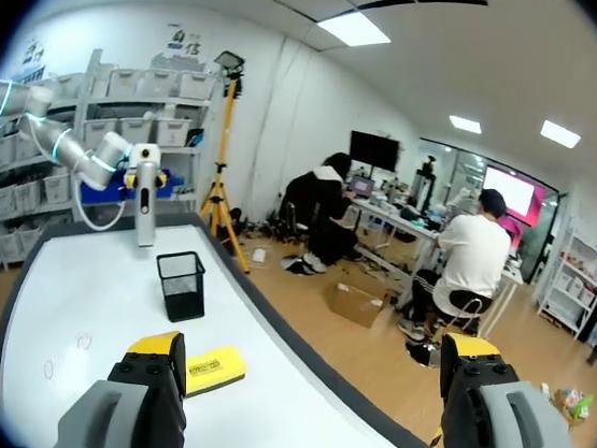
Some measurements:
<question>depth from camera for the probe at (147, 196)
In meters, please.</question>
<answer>0.403 m</answer>
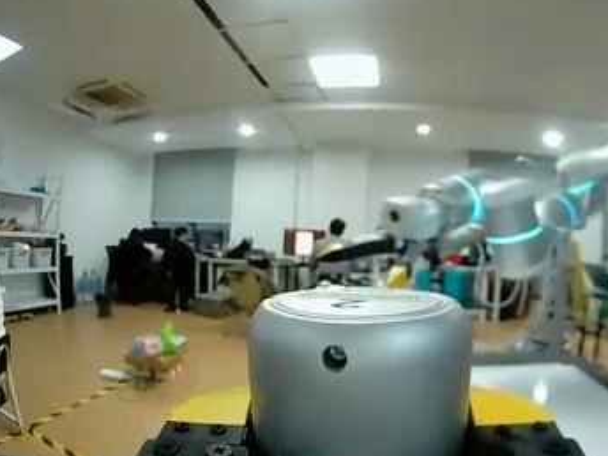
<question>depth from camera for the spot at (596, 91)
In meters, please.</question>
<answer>2.700 m</answer>
